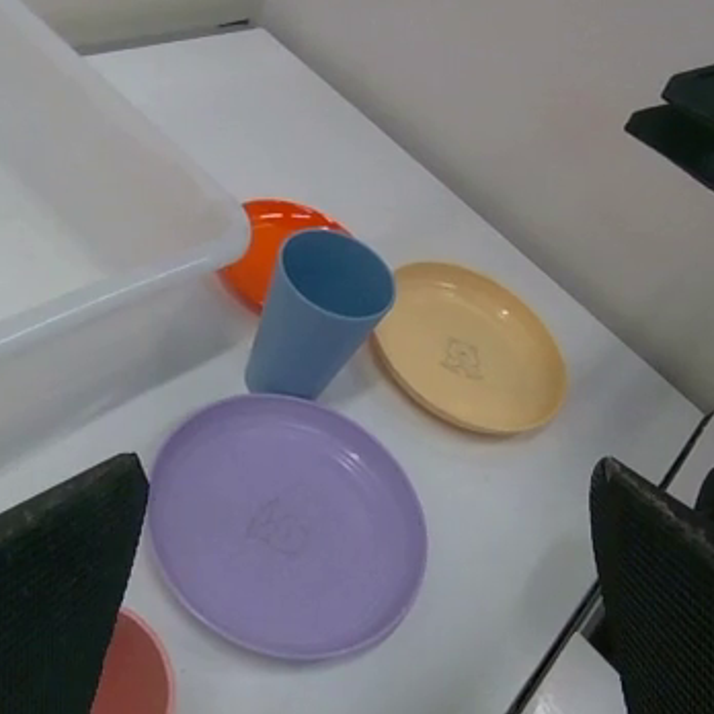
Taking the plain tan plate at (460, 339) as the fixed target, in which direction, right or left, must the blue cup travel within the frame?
right
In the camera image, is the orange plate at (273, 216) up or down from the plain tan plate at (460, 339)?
up
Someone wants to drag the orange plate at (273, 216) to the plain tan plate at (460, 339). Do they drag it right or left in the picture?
right
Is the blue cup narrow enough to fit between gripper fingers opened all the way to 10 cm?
Yes
